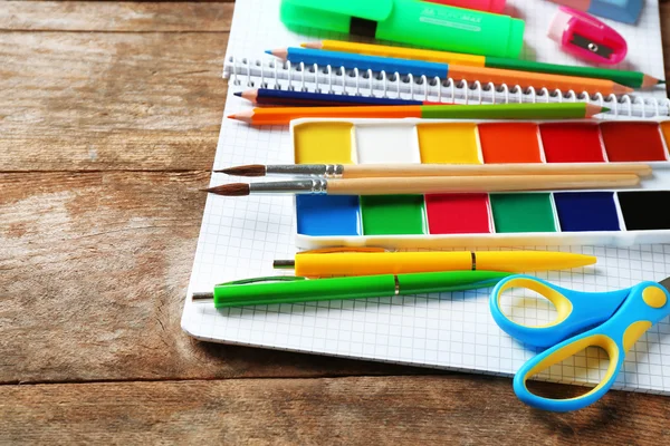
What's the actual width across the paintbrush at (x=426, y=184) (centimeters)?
0.6 cm.

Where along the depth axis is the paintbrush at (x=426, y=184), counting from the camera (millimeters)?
509 mm.

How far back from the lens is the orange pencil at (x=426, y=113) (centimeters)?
53.5 cm.

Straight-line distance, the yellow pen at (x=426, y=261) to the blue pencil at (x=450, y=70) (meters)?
0.106 m.

